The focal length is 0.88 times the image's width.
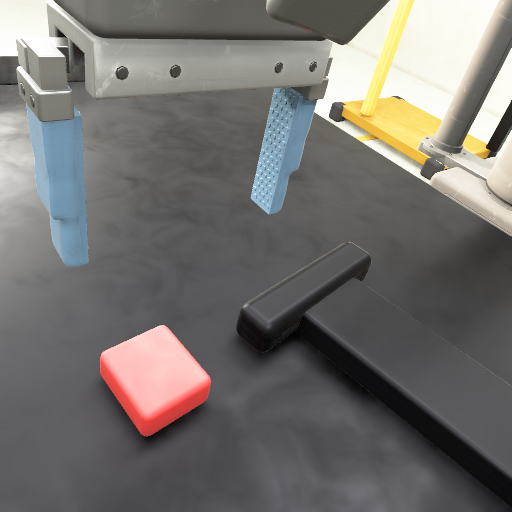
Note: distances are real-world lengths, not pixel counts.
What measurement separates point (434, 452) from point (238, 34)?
0.34 m

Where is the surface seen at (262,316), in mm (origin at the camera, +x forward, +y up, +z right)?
(392, -52, 6)

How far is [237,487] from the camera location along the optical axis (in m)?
0.32

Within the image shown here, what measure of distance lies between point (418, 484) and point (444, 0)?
4.92 meters

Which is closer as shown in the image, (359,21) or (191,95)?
(359,21)

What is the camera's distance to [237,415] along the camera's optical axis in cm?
35.9

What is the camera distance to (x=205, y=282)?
1.539ft

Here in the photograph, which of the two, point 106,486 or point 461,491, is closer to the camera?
point 106,486

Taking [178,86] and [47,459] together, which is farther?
[47,459]

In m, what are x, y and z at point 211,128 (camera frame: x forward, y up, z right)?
(0.760, 0.213, -0.074)

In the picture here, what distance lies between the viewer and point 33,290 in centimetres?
41.7

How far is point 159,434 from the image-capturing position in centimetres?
33.5

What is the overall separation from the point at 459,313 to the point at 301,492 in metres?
0.29

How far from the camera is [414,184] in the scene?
742 millimetres

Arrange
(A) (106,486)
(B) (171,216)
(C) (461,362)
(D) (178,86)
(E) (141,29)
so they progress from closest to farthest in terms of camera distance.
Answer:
1. (E) (141,29)
2. (D) (178,86)
3. (A) (106,486)
4. (C) (461,362)
5. (B) (171,216)

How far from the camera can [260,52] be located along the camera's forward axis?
18.6 centimetres

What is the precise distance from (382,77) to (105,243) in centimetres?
286.8

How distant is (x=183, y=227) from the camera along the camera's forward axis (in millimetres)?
534

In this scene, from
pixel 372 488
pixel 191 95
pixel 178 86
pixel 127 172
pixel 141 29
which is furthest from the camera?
pixel 191 95

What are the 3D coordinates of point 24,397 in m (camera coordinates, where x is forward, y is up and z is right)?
(0.337, -0.105, -0.172)

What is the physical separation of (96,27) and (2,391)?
0.963 ft

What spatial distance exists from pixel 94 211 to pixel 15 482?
30.7cm

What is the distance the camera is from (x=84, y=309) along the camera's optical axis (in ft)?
1.35
